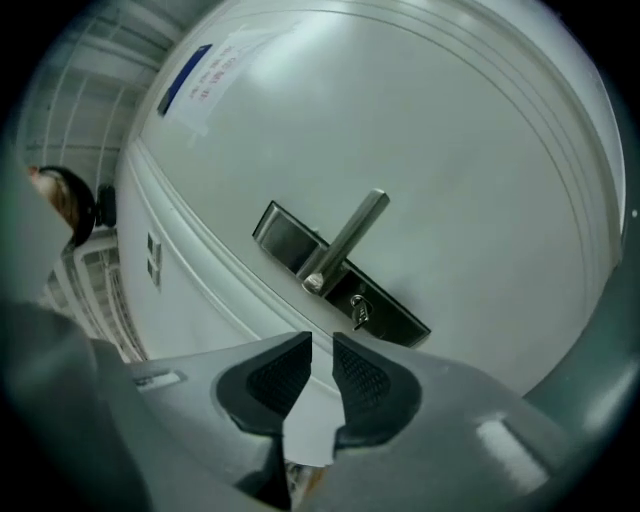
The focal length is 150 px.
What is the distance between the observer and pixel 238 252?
252 millimetres

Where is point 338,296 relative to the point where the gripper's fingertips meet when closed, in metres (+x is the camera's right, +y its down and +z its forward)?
(0.032, 0.005, 0.109)

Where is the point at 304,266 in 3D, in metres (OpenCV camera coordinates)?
(-0.024, 0.014, 0.216)

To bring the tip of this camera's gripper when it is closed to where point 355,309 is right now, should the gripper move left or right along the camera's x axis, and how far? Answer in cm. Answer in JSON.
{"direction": "right", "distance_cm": 5.7}

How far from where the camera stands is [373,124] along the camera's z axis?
15.7 centimetres

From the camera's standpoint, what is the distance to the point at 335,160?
0.181 metres

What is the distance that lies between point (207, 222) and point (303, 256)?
216 millimetres

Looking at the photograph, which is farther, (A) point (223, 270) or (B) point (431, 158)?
(A) point (223, 270)

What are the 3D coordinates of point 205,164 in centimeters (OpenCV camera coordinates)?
(-22.8, -18.3, 22.9)

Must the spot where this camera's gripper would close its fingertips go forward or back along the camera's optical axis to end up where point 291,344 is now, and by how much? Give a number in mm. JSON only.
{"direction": "back", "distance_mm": 20}

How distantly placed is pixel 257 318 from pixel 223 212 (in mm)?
204

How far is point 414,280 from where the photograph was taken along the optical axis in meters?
0.192

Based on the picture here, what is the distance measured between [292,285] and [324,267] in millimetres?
108

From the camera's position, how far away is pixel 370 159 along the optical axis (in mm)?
171

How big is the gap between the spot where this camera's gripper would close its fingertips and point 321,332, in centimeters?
16.5

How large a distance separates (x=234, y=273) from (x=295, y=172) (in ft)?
0.672

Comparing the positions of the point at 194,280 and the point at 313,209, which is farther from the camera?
the point at 194,280

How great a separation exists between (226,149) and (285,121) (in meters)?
0.121

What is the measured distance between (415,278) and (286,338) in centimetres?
18.5

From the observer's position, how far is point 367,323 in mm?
216

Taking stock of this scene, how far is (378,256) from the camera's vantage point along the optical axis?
197mm

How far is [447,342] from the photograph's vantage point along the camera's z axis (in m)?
0.199

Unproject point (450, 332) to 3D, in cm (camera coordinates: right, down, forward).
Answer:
(22.0, 12.9, 19.4)

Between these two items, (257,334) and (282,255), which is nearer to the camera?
(282,255)

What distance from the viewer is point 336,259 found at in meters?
0.148
